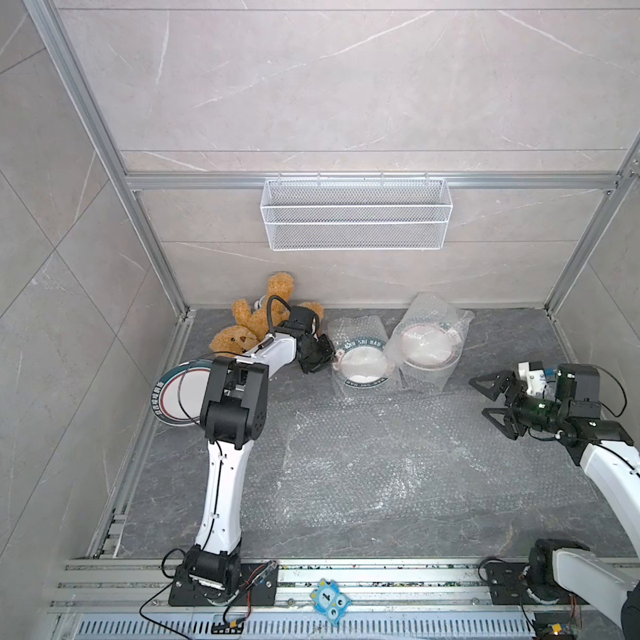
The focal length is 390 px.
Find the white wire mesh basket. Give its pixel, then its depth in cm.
(298, 220), 101.8 cm
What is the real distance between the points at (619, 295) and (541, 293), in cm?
26.4
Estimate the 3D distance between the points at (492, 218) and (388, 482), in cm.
72.4
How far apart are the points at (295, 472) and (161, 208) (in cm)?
74.7
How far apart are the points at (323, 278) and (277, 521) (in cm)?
68.0
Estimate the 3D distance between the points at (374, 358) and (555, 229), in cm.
60.9
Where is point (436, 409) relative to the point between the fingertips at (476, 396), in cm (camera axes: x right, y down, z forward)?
-4.6, 5.8, 17.4
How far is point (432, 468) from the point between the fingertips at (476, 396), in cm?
20.8
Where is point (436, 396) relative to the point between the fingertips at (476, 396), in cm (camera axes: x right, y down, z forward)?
-4.0, 2.8, 20.5
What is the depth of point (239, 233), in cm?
105.9
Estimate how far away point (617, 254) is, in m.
0.98
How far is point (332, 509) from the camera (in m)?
0.84
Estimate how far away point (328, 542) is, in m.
0.80
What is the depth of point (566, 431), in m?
0.60
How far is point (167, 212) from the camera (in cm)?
101.0
